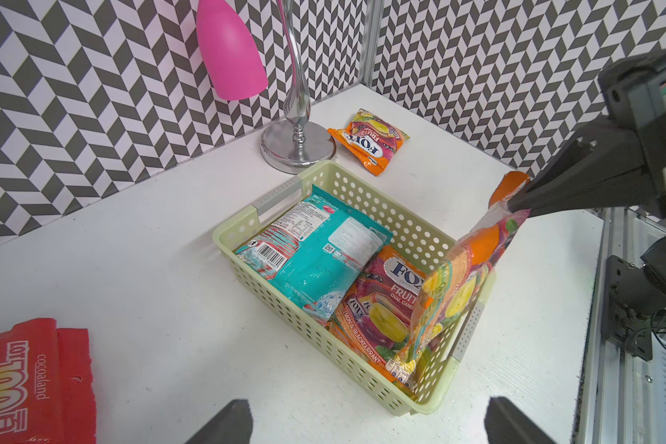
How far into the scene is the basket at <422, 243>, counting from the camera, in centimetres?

40.6 cm from the camera.

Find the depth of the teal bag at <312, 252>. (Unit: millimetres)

Roughly 345 mm from the viewpoint.

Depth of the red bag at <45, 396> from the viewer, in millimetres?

Somewhere near 226 mm.

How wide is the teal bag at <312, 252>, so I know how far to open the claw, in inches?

Approximately 5.0 in.

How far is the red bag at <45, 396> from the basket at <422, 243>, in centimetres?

Approximately 42.4 cm.

